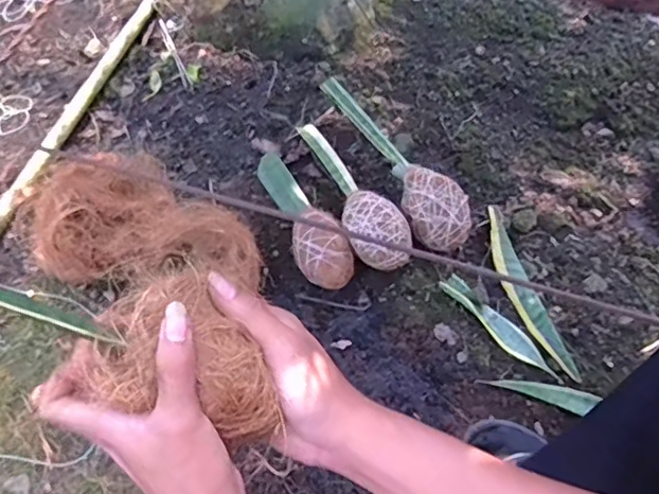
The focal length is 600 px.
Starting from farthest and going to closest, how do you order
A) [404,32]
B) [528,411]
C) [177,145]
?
[404,32] → [177,145] → [528,411]

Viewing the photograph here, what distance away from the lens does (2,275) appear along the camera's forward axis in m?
0.762

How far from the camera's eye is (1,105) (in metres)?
0.932

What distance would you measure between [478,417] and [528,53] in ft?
2.016

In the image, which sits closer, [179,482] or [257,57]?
[179,482]

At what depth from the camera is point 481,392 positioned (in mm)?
707

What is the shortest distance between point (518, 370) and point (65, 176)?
58.6 centimetres

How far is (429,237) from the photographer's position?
755 mm

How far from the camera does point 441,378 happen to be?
711 millimetres

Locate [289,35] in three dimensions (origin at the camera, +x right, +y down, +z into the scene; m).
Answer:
(-0.065, -0.343, 0.973)

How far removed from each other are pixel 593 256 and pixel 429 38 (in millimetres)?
453

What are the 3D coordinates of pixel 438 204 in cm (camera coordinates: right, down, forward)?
(13.5, -5.3, 74.5)

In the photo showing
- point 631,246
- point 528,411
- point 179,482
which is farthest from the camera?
point 631,246

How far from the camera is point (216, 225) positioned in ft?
2.271

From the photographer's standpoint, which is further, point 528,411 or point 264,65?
point 264,65

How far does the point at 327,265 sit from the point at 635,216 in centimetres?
44.5

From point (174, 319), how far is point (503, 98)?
30.37 inches

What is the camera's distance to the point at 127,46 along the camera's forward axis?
978mm

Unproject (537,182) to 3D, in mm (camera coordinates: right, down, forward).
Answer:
(298, -92, 857)

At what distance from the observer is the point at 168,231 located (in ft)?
2.193

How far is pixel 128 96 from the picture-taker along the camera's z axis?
36.90 inches

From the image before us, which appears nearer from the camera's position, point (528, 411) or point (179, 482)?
point (179, 482)

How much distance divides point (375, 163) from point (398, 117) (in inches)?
3.75
